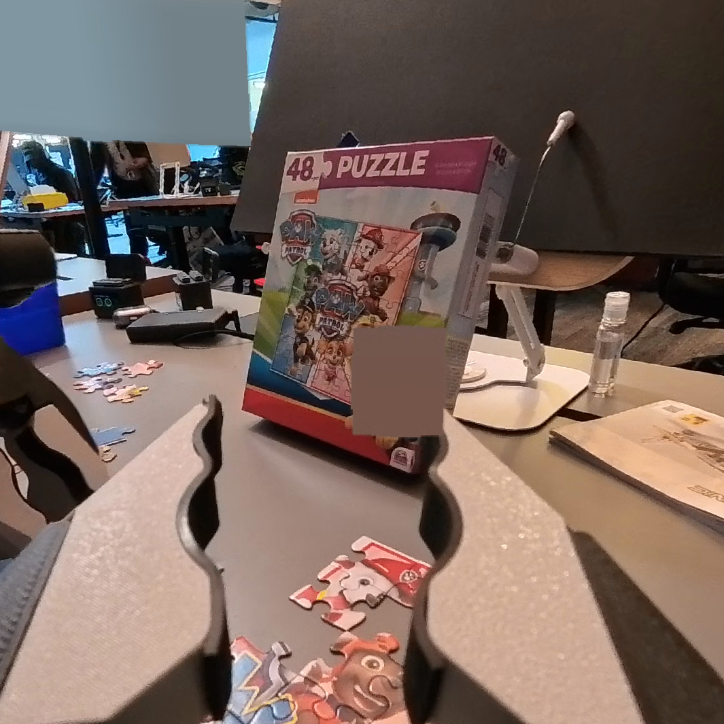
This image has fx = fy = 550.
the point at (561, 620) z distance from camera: 72 mm.
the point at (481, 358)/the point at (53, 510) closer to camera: The point at (53, 510).
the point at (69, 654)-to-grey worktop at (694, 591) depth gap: 211 mm.
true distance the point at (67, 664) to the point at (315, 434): 357 mm.
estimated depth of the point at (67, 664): 60 mm.
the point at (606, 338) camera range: 514 mm.
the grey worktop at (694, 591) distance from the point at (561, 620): 258 mm.
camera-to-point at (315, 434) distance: 417 mm.
